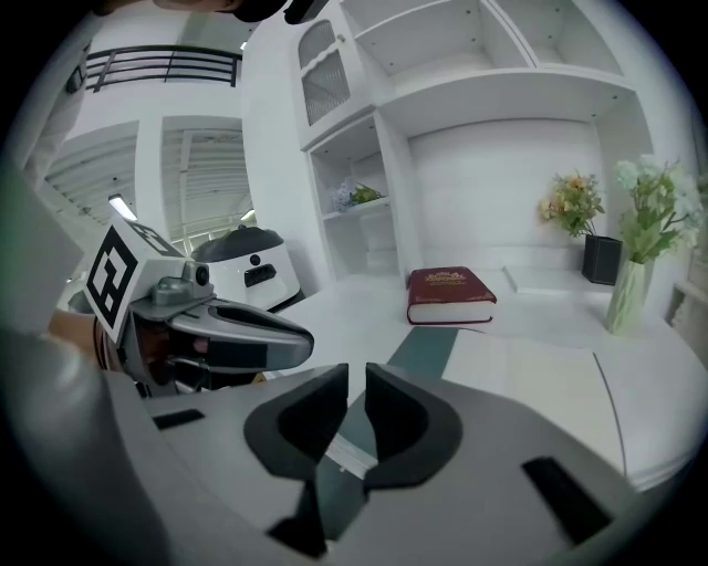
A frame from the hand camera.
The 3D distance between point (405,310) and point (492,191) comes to 50 cm.
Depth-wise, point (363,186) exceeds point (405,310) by 14 cm.
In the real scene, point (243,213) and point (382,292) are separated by 490 cm, point to point.
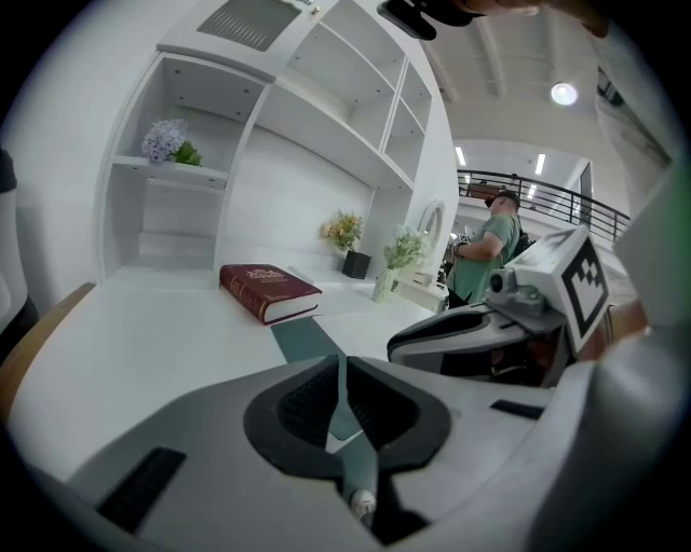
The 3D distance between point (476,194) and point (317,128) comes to 475 cm.
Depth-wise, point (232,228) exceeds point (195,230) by 9 cm.
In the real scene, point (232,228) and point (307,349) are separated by 51 cm, point to point.
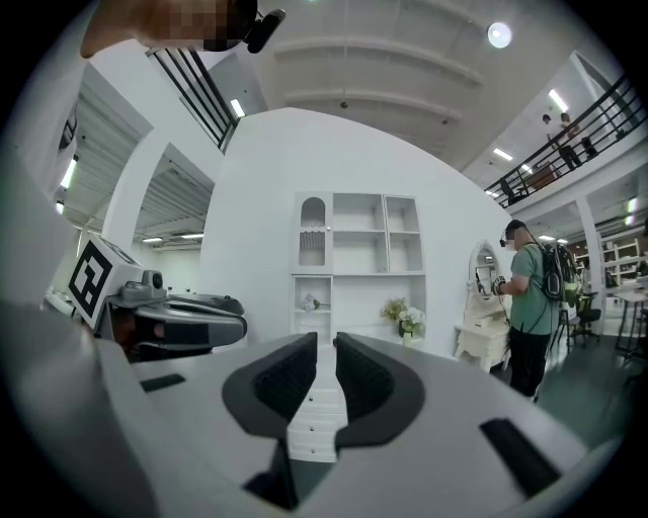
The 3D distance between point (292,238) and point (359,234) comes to 52 cm.
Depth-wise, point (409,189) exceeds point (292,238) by 31 cm.
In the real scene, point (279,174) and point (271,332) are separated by 159 cm, point to point.
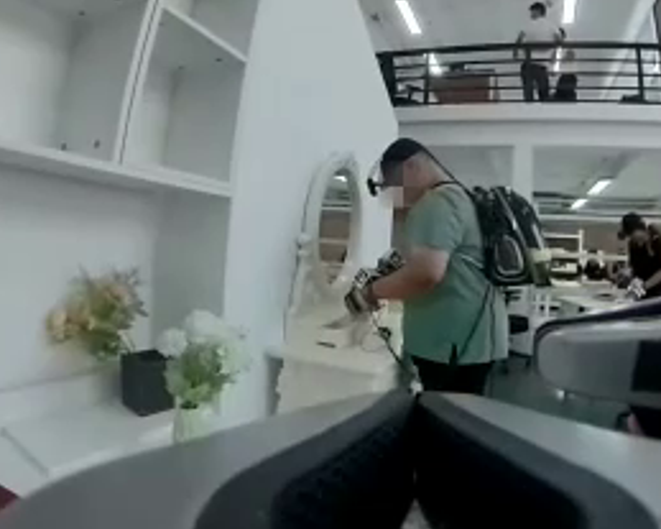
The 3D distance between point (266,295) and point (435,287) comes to 63 cm.
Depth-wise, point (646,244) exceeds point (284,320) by 94 cm.
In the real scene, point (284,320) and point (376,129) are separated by 135 cm, point to point.
